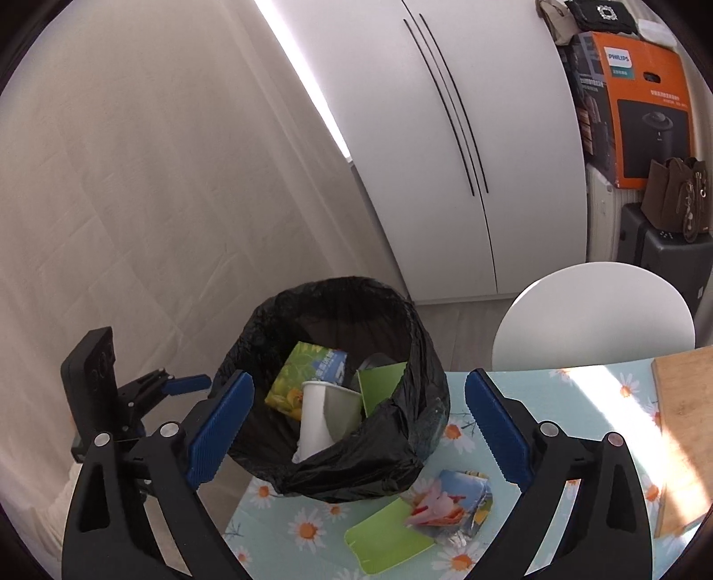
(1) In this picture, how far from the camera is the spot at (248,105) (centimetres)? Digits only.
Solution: 63.1
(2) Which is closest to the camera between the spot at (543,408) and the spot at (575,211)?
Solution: spot at (543,408)
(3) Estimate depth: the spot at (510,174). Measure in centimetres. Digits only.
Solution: 89.5
